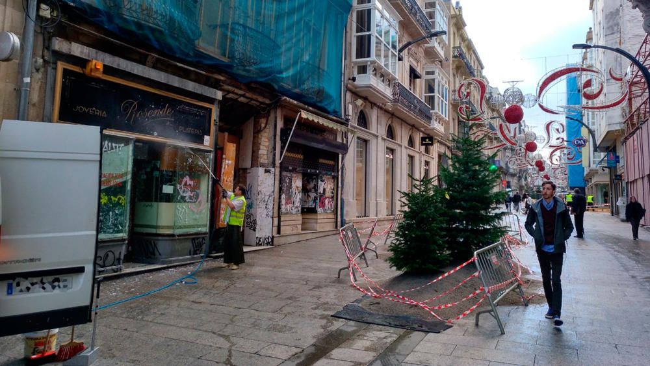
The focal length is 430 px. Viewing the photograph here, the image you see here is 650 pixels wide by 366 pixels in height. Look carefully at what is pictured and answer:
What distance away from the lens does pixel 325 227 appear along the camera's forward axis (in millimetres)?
16438

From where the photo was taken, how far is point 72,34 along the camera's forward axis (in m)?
7.75

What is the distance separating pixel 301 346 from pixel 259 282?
3346 millimetres

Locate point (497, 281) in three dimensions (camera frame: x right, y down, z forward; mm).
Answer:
(2481, 1411, 6168)

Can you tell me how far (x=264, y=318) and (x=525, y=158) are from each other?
100 ft

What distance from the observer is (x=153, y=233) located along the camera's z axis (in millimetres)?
9391

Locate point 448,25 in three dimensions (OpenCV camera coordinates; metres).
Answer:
(10.38, -13.19, 35.97)

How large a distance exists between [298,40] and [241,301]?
9719 millimetres

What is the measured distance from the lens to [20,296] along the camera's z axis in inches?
144

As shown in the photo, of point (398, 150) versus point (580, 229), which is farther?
point (398, 150)

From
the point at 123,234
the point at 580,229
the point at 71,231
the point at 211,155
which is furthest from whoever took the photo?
the point at 580,229

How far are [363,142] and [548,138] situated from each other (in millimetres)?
14381

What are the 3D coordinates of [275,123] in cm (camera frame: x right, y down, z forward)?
(-155, -184, 1338)

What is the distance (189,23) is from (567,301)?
936 centimetres

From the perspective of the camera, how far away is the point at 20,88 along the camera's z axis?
275 inches

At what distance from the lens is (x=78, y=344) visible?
4.27 metres

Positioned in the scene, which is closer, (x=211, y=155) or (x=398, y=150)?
(x=211, y=155)

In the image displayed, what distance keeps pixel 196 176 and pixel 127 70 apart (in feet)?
9.40

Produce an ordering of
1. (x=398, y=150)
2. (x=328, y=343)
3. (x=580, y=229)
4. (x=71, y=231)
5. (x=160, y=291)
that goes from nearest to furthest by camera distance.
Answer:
1. (x=71, y=231)
2. (x=328, y=343)
3. (x=160, y=291)
4. (x=580, y=229)
5. (x=398, y=150)

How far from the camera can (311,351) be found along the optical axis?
469 cm

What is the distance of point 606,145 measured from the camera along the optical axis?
122ft

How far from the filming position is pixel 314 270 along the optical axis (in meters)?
9.40

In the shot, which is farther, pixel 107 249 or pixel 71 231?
pixel 107 249
